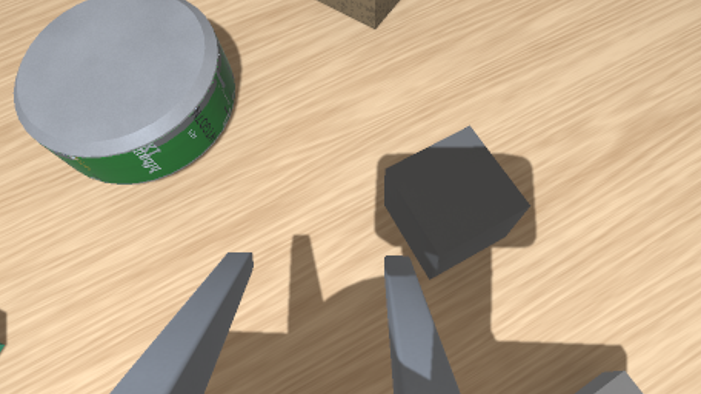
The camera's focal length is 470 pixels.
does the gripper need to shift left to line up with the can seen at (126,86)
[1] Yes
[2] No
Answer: 1
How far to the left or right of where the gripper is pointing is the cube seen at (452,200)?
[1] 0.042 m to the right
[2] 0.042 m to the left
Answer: 1
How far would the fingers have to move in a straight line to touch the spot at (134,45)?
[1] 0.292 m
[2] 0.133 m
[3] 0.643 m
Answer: 2
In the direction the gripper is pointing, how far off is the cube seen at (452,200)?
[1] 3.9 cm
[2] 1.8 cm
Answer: 1
